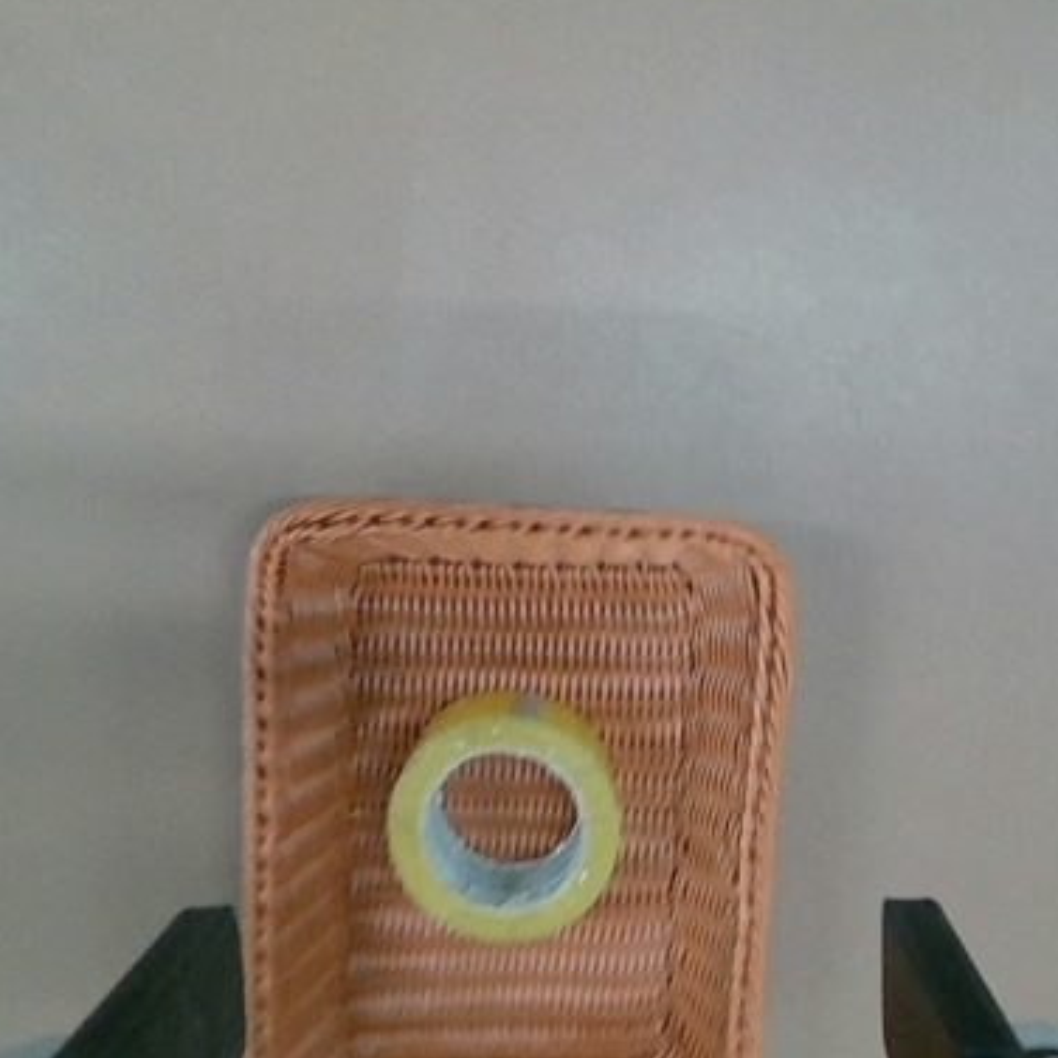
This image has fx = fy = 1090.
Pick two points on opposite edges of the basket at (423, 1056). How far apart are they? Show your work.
True size ≈ 24.6 cm
Edge pixels: (245, 842), (771, 861)
Apparent size = √((771 - 245)² + (861 - 842)²) = 526 px
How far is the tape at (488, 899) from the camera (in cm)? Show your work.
True size ≈ 11.8 cm
Edge pixels: (505, 693), (505, 938)
Apparent size = 938 - 693 = 245 px
Depth = focal length × true size / apparent size = 1090 × 11.8 / 245 = 52.5 cm
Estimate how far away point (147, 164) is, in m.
0.517
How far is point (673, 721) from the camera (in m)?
0.556
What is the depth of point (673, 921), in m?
0.569
